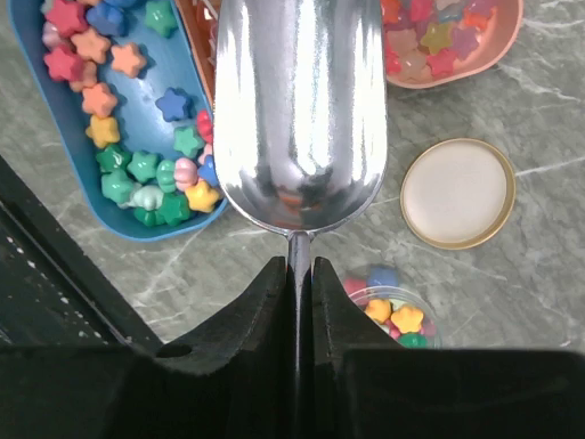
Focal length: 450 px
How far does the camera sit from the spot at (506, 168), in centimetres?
32.6 centimetres
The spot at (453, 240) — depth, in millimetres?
347 millimetres
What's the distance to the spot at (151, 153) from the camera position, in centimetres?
33.4 centimetres
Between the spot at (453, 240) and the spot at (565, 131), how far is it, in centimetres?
11.5 centimetres
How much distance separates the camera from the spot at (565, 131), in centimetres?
32.3 centimetres
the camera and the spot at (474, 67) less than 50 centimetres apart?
yes
